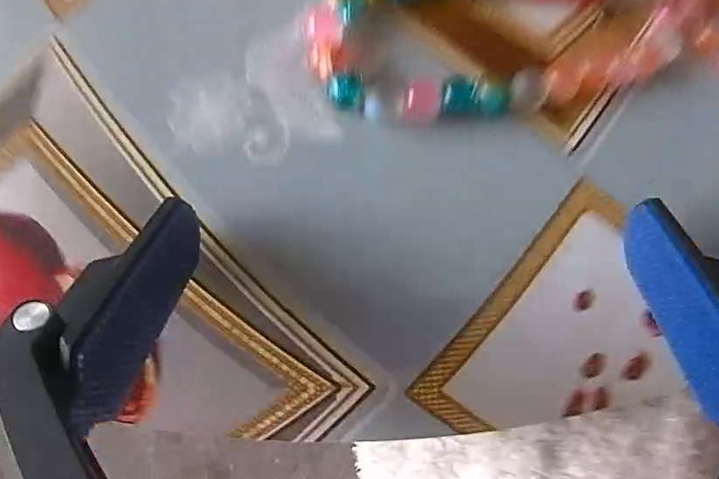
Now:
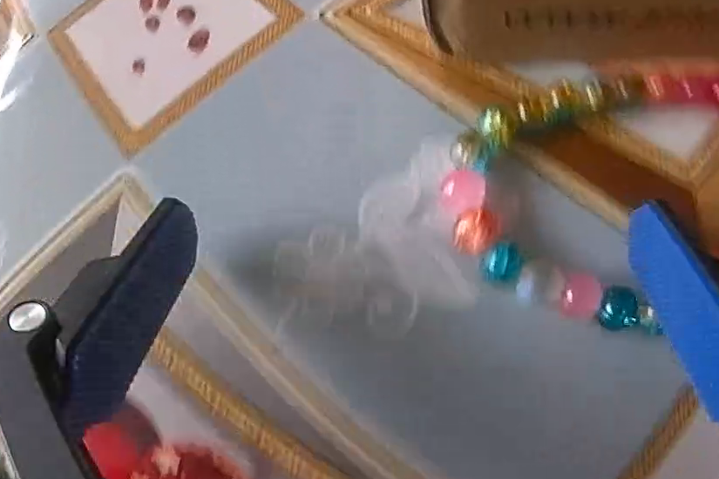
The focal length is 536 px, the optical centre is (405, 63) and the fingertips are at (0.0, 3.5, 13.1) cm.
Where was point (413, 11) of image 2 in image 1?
out of view
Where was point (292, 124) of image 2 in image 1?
out of view
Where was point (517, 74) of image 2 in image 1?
out of view
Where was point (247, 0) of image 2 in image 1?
out of view
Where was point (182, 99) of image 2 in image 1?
out of view
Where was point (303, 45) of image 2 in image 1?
out of view
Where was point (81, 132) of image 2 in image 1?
[22, 3]
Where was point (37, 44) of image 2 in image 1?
out of view
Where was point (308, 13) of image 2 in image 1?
out of view
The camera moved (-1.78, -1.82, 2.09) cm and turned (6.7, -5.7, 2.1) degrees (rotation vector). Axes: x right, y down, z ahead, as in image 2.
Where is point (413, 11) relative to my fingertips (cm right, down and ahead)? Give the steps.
In image 1: out of view, so can't triangulate
Estimated depth ≈ 15.7 cm
Right of the camera = (x - centre x) · depth / focal length = (413 - 405) · 15.7 / 536 = 0.2 cm
Down from the camera = (y - centre y) · depth / focal length = (11 - 63) · 15.7 / 536 = -1.5 cm
Offset = (right, down, depth) - fingertips = (0.2, -1.5, 15.7) - (0.0, 3.5, 13.1) = (0.2, -5.0, 2.6) cm
Between the fingers? no
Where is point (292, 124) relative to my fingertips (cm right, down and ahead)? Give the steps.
In image 1: out of view, so can't triangulate
Estimated depth ≈ 13.7 cm
Right of the camera = (x - centre x) · depth / focal length = (292 - 405) · 13.7 / 536 = -2.9 cm
Down from the camera = (y - centre y) · depth / focal length = (124 - 63) · 13.7 / 536 = 1.6 cm
Offset = (right, down, depth) - fingertips = (-2.9, 1.6, 13.7) - (0.0, 3.5, 13.1) = (-2.9, -1.9, 0.6) cm
Between the fingers? maybe
